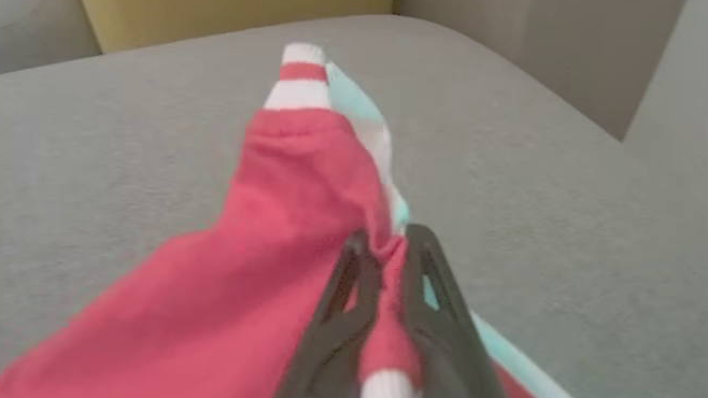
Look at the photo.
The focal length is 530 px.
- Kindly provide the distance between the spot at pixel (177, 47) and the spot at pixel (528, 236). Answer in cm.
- The real-world distance between the spot at pixel (177, 47) and the spot at pixel (528, 236) is approximately 28.5 centimetres.
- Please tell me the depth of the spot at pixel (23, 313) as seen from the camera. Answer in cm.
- From the lens, the spot at pixel (23, 313) is about 21.1 centimetres away.
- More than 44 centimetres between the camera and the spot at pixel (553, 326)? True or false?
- False.
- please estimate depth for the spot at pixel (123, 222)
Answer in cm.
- In this image, the depth of the spot at pixel (123, 222) is roughly 24.8 centimetres.
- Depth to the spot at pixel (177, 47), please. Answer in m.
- The distance from the camera to the spot at pixel (177, 47) is 0.393 metres.
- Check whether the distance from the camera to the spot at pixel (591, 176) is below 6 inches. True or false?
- False.
